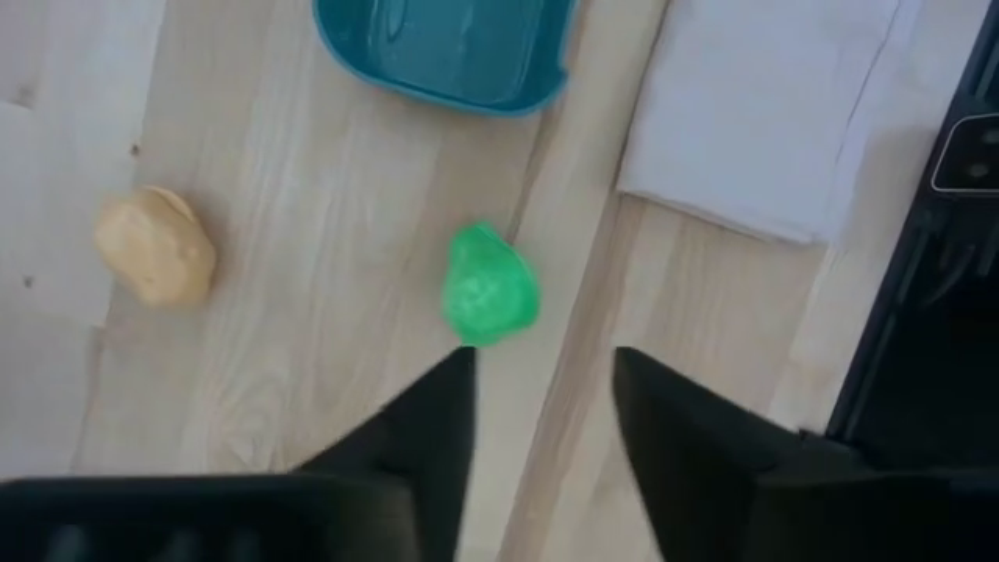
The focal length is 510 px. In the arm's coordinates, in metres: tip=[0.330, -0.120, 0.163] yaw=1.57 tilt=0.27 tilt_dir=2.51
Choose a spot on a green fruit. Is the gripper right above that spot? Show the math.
Green fruit: at (492, 284)
Going straight down, the gripper lands at: (481, 293)
Error right in the image: about 0.006 m
Error up in the image: about 0.004 m
Image right, in the arm's axes = (cos(yaw), sin(yaw)) = (cos(1.57), sin(1.57)) = (0.001, 1.000)
Image up, in the arm's axes = (-sin(yaw), cos(yaw)) = (-1.000, 0.001)
Move = error right * image right + error up * image up = 0.006 * (0.001, 1.000) + 0.004 * (-1.000, 0.001) = (-0.004, 0.006) m
New position = tip + move = (0.330, -0.120) + (-0.004, 0.006) = (0.326, -0.114) m
Length of the move = sqrt((-0.004)^2 + 0.006^2) = 0.007 m
Lined up (within 0.02 m)? 0.007 < 0.02, so yes
